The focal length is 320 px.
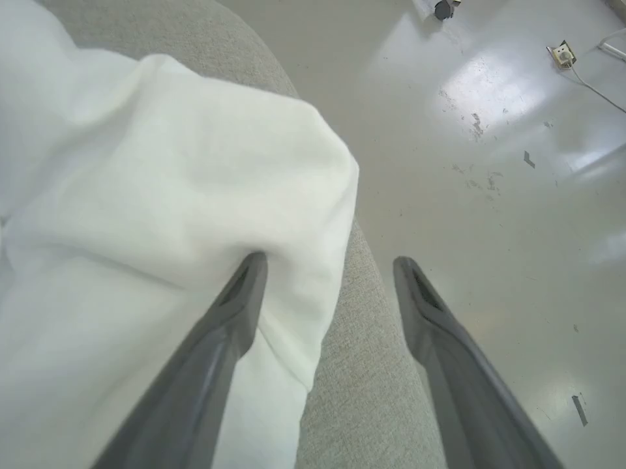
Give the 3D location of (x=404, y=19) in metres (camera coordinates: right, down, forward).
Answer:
(0.281, -0.657, 0.967)

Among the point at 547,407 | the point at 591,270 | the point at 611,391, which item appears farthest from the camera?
the point at 591,270

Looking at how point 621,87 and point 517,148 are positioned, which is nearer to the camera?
point 517,148

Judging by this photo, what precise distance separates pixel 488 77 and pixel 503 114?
14.7cm

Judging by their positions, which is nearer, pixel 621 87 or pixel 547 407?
pixel 547 407

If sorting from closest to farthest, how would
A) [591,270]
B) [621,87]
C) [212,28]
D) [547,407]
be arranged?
1. [212,28]
2. [547,407]
3. [591,270]
4. [621,87]

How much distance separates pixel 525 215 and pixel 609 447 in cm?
56.9

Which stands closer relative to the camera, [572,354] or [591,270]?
[572,354]

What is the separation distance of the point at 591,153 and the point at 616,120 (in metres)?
0.406

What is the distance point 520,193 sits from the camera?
0.892 m

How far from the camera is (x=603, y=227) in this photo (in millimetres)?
993

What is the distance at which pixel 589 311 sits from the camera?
32.81 inches

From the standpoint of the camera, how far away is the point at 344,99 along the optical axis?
2.496 feet

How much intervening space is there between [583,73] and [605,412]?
1.403 m

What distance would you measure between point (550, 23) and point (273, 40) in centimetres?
144.5

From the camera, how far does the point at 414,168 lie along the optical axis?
0.769m

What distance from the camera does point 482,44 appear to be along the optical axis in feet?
3.578

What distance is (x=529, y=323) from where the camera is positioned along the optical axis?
73.1cm

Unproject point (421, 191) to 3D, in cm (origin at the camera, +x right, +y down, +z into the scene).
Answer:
(25.6, -9.9, 75.2)

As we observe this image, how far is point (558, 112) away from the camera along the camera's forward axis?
1.134 m

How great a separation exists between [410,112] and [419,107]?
0.044 metres

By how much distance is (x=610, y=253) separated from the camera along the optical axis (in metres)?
0.961

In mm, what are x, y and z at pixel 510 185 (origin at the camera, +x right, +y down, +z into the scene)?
(555, -137, 887)
